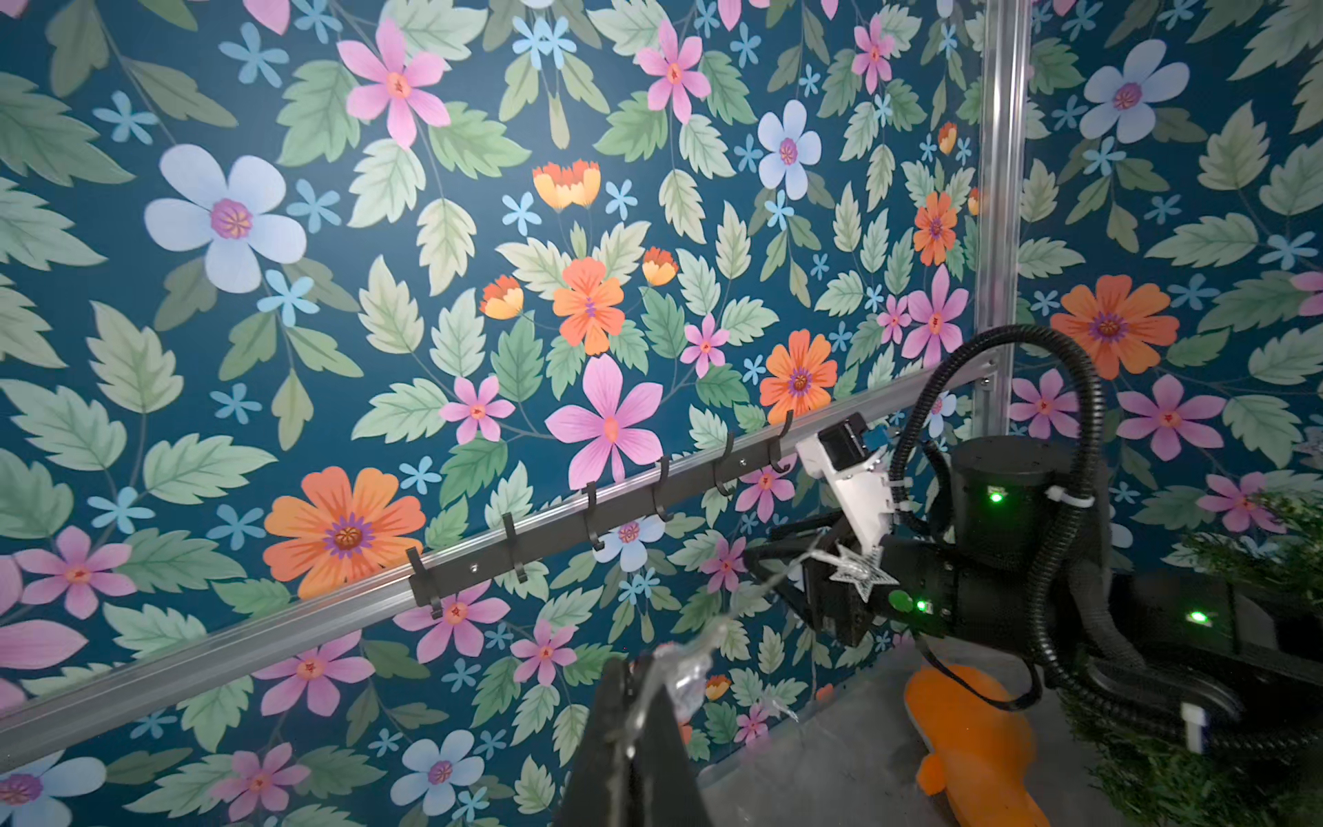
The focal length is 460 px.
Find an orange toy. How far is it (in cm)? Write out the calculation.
Pixel: (980, 739)
Edge pixels: (927, 755), (1033, 739)
Size in pixels = sqrt((1033 - 927)**2 + (755 - 739)**2) = 107 px
Real size ~ 11.9 cm
Depth = focal length * real size / size in pixels = 460 * 11.9 / 107 = 51.2 cm
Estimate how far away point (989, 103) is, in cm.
59.1
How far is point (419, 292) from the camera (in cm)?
38.7
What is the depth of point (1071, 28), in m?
0.535
